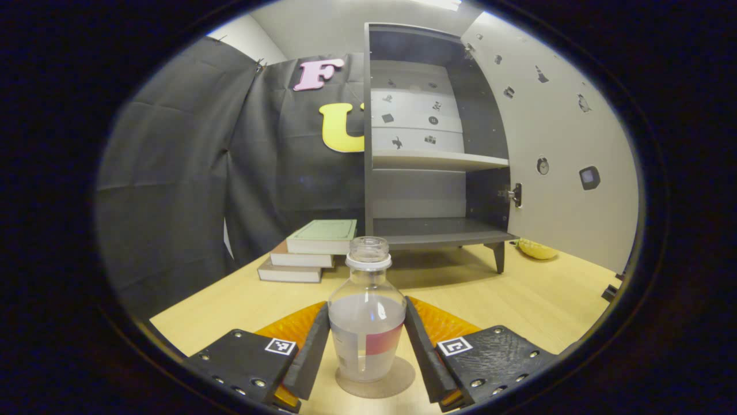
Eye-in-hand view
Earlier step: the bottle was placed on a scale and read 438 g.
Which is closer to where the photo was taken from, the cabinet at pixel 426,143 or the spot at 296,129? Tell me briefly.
The cabinet at pixel 426,143, by the look of it.

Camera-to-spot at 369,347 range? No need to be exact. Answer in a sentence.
I'd say 97 millimetres.

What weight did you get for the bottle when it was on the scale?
The scale read 438 g for the bottle.

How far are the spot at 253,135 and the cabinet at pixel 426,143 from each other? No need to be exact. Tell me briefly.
approx 850 millimetres

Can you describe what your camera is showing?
My gripper's two black jaws are on either side of a clear bottle on a light wooden table, with a stack of books, an open cabinet with an empty shelf and a dark curtain with large letters behind it.

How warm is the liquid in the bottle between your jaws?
I can't tell the liquid's temperature from a photo.

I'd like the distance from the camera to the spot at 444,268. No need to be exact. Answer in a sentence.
The spot at 444,268 sits about 486 millimetres away.

